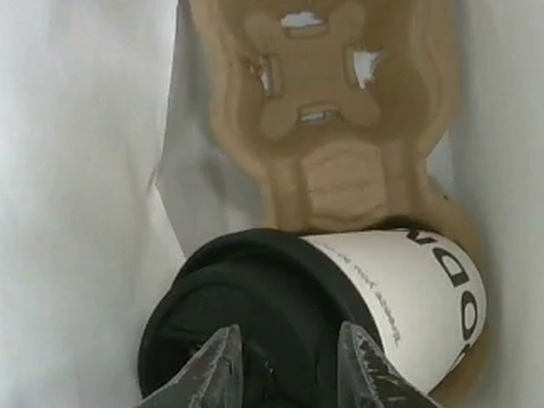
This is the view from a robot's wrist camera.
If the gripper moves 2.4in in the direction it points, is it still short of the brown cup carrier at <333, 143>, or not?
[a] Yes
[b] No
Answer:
a
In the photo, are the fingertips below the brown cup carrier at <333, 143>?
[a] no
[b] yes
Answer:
b
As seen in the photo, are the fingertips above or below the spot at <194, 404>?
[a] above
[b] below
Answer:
a
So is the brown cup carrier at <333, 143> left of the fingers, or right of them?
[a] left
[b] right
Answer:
b
